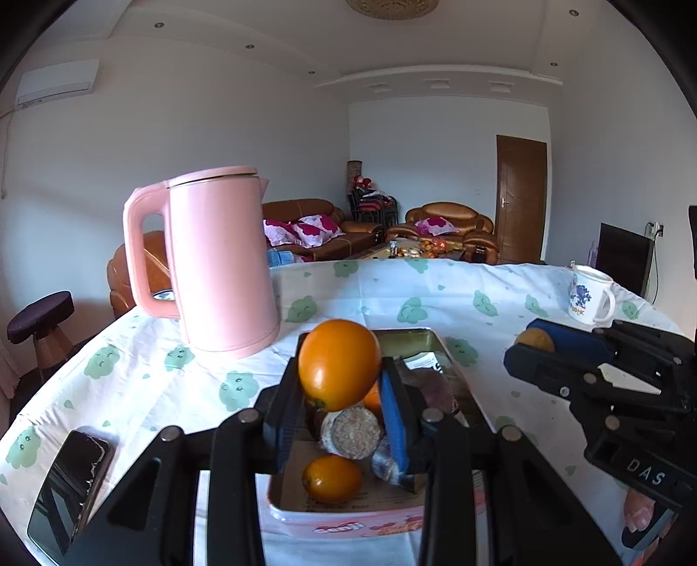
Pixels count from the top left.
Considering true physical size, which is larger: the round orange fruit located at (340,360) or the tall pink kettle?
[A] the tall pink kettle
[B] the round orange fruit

[A] the tall pink kettle

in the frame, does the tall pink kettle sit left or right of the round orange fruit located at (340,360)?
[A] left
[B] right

[A] left

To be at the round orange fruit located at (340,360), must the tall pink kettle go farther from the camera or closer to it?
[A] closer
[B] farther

[A] closer

